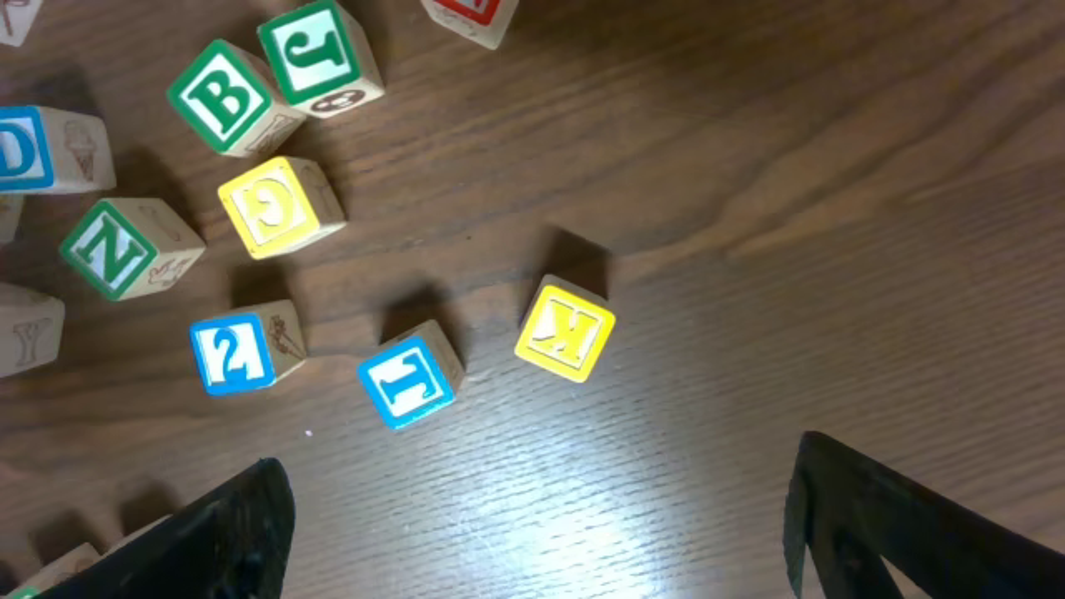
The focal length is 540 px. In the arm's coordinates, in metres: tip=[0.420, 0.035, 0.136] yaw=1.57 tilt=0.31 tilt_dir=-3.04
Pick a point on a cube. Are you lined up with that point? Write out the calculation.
Cube: pixel (568, 326)
Where the gripper would land: (539, 353)
Error right in the image ≈ 0.011 m
Error up in the image ≈ 0.010 m
Image right, in the arm's axes = (cos(yaw), sin(yaw)) = (cos(1.57), sin(1.57)) = (0.001, 1.000)
Image up, in the arm's axes = (-sin(yaw), cos(yaw)) = (-1.000, 0.001)
Move = error right × image right + error up × image up = 0.011 × (0.001, 1.000) + 0.010 × (-1.000, 0.001) = (-0.010, 0.011) m
New position = tip + move = (0.420, 0.035) + (-0.010, 0.011) = (0.410, 0.046) m
Distance to move = √((-0.010)² + 0.011²) = 0.015 m
Lined up (within 0.02 m)? 0.015 < 0.02, so yes
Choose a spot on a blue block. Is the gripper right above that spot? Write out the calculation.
Blue block: pixel (230, 348)
Where the gripper would land: (539, 353)
Error right in the image ≈ -0.121 m
Error up in the image ≈ 0.000 m
Image right, in the arm's axes = (cos(yaw), sin(yaw)) = (cos(1.57), sin(1.57)) = (0.001, 1.000)
Image up, in the arm's axes = (-sin(yaw), cos(yaw)) = (-1.000, 0.001)
Move = error right × image right + error up × image up = -0.121 × (0.001, 1.000) + 0.000 × (-1.000, 0.001) = (0.000, -0.121) m
New position = tip + move = (0.420, 0.035) + (0.000, -0.121) = (0.420, -0.086) m
Distance to move = √(0.000² + (-0.121)²) = 0.121 m
Lined up (within 0.02 m)? 0.121 ≥ 0.02, so no
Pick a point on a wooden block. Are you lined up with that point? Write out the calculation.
Wooden block: pixel (130, 248)
Where the gripper would land: (539, 353)
Error right in the image ≈ -0.156 m
Error up in the image ≈ 0.039 m
Image right, in the arm's axes = (cos(yaw), sin(yaw)) = (cos(1.57), sin(1.57)) = (0.001, 1.000)
Image up, in the arm's axes = (-sin(yaw), cos(yaw)) = (-1.000, 0.001)
Move = error right × image right + error up × image up = -0.156 × (0.001, 1.000) + 0.039 × (-1.000, 0.001) = (-0.039, -0.156) m
New position = tip + move = (0.420, 0.035) + (-0.039, -0.156) = (0.381, -0.121) m
Distance to move = √((-0.039)² + (-0.156)²) = 0.161 m
Lined up (within 0.02 m)? 0.161 ≥ 0.02, so no
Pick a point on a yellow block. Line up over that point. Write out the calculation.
Yellow block: pixel (275, 200)
Where the gripper would land: (539, 353)
Error right in the image ≈ -0.098 m
Error up in the image ≈ 0.057 m
Image right, in the arm's axes = (cos(yaw), sin(yaw)) = (cos(1.57), sin(1.57)) = (0.001, 1.000)
Image up, in the arm's axes = (-sin(yaw), cos(yaw)) = (-1.000, 0.001)
Move = error right × image right + error up × image up = -0.098 × (0.001, 1.000) + 0.057 × (-1.000, 0.001) = (-0.057, -0.098) m
New position = tip + move = (0.420, 0.035) + (-0.057, -0.098) = (0.363, -0.063) m
Distance to move = √((-0.057)² + (-0.098)²) = 0.113 m
Lined up already (within 0.02 m)? 0.113 ≥ 0.02, so no
